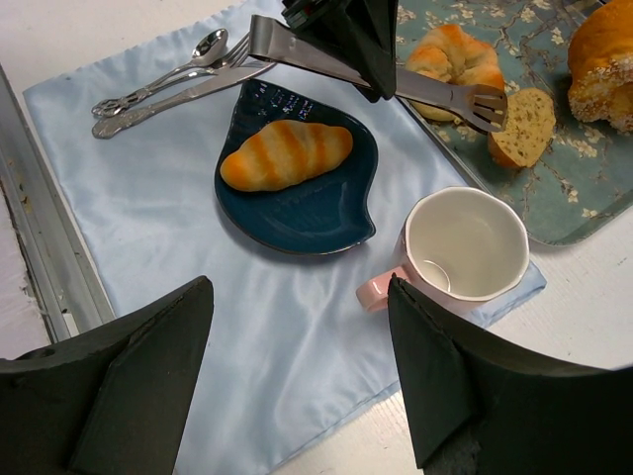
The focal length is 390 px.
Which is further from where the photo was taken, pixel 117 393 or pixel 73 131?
pixel 73 131

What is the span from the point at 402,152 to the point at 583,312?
0.228 m

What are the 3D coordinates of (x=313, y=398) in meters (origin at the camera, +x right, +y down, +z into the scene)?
(-0.003, 0.124, 0.310)

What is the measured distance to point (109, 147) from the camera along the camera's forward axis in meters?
0.407

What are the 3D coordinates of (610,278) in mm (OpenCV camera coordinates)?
(278, 33, 362)

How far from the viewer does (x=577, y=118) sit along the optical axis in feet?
1.372

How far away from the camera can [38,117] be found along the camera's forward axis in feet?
1.373

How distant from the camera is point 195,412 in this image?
30.7 centimetres

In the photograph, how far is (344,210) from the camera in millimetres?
359

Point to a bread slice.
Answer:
(522,127)

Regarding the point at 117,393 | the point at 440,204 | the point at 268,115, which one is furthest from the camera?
the point at 268,115

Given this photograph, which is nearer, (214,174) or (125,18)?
(214,174)

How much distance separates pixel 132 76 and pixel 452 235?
0.395 m

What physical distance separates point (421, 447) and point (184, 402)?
70 mm

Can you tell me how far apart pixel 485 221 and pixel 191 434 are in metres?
0.276

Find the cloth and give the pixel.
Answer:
(299, 287)

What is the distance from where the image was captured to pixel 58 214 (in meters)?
0.379

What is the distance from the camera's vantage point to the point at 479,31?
1.555ft

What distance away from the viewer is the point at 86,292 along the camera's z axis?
1.148 feet

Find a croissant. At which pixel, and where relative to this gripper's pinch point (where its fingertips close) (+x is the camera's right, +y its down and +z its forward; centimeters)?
(450, 54), offset (14.7, -21.5, 25.5)
